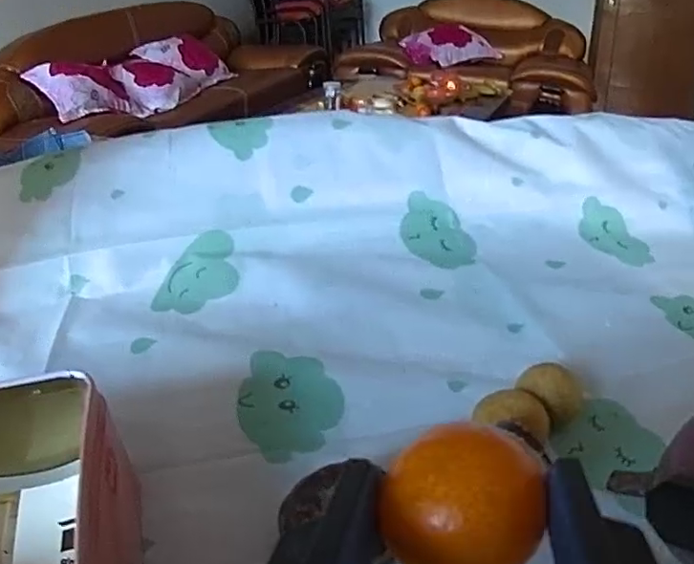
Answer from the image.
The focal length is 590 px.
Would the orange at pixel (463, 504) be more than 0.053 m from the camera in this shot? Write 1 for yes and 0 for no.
1
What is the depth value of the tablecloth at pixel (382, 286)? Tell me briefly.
That's 0.312 m.
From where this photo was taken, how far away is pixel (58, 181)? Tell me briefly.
I'd estimate 0.349 m.
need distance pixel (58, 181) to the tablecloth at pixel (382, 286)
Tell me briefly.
Around 0.226 m.
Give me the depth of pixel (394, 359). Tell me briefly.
Depth: 0.258 m.
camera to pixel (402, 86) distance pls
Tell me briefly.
I'd estimate 2.097 m.
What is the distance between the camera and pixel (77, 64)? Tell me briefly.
I'd say 2.226 m.
